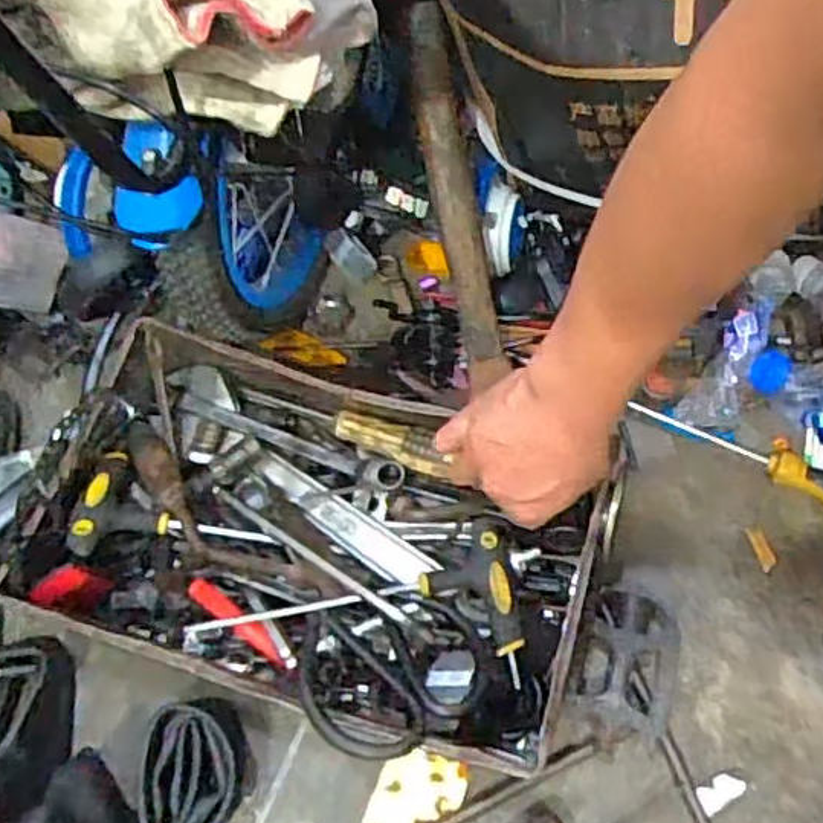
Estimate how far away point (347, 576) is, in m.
0.545
